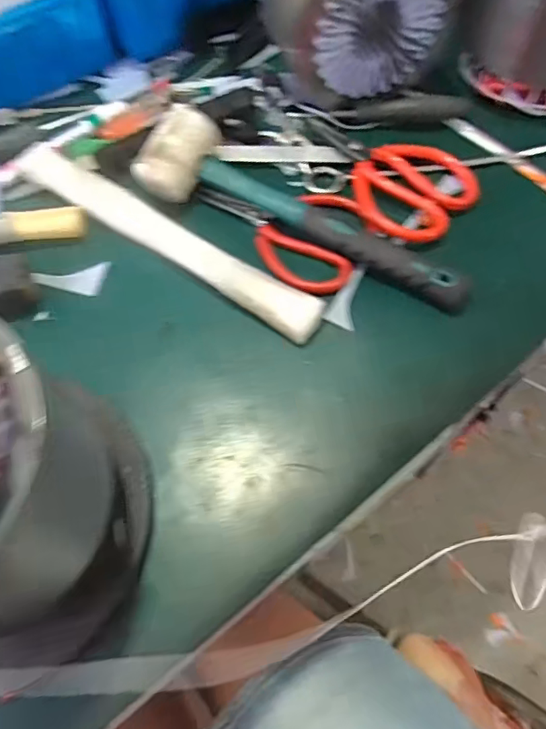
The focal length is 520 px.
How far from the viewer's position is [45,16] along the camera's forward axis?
0.483 metres

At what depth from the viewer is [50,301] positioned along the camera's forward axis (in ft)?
1.360

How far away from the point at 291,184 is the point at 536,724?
1.679 feet

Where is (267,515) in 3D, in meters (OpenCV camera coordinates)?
(-0.004, 0.108, 0.370)

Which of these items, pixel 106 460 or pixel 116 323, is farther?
pixel 116 323

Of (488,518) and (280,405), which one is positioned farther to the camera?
(488,518)

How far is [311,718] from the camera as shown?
415 millimetres

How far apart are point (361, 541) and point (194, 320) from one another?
742 mm

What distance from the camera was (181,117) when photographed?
0.428m

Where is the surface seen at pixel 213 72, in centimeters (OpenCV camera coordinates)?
(-6.1, -30.3, 53.8)

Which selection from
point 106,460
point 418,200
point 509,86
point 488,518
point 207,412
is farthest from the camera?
point 488,518

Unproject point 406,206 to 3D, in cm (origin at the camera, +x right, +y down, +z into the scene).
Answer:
(11.3, -13.4, 44.0)

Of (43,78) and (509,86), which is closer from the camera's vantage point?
(509,86)

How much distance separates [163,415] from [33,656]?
0.162 m

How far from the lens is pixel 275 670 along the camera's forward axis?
456 mm

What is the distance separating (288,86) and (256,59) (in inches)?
2.93

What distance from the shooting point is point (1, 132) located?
1.633ft

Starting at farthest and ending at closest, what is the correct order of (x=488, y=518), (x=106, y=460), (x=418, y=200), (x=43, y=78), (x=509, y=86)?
(x=488, y=518) > (x=43, y=78) > (x=509, y=86) > (x=418, y=200) > (x=106, y=460)

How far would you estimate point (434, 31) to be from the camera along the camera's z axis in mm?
453

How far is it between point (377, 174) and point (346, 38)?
11.2cm

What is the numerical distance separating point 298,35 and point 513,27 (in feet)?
0.592

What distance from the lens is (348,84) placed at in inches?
18.37

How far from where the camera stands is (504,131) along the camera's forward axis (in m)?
0.497
